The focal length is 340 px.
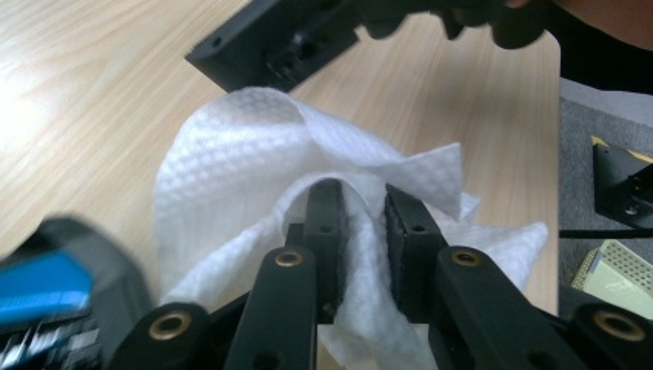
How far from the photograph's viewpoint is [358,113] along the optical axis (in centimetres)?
17.8

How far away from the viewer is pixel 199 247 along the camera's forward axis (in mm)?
100

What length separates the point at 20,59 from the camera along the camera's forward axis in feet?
0.544

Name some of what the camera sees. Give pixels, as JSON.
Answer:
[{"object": "white wipe", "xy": [230, 181]}]

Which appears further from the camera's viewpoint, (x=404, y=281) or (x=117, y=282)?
(x=117, y=282)

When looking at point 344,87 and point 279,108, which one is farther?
point 344,87

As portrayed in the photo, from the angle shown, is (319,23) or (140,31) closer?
(319,23)

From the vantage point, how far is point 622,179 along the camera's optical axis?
3.417 ft

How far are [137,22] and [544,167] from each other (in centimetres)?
24.1

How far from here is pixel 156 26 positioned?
0.633 feet

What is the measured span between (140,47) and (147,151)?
0.074 metres

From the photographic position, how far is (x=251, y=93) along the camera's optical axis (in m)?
0.087

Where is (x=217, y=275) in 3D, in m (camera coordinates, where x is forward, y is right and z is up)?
(0.087, -0.029, -0.024)

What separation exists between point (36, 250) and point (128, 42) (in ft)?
0.449

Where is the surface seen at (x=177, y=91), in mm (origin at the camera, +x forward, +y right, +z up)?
(168, -75, 47)

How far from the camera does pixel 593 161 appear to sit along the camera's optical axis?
3.591 feet

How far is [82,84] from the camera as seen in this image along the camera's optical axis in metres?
0.163
